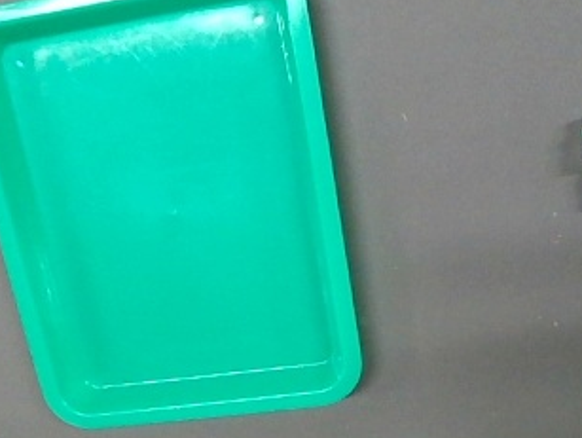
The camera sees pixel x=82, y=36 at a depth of 0.56 m.
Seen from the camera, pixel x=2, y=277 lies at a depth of 0.61 m.
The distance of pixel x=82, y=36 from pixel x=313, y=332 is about 0.28 m.
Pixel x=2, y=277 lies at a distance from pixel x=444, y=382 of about 0.37 m.
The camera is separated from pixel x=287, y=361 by 0.59 m.
